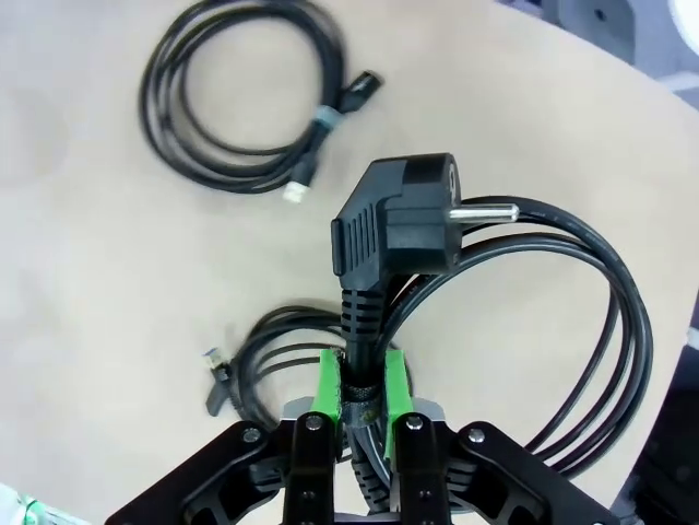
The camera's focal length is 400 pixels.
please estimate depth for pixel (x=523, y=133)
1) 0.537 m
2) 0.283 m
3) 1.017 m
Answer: 2
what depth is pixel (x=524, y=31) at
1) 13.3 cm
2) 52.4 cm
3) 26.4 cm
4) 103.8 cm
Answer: 3
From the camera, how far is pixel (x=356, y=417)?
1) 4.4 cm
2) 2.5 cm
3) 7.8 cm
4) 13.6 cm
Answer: 4
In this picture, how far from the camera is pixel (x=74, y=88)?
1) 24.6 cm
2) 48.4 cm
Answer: 1
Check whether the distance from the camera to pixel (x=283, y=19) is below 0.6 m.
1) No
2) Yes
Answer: 2
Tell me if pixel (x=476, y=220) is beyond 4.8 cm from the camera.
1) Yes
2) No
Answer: 1
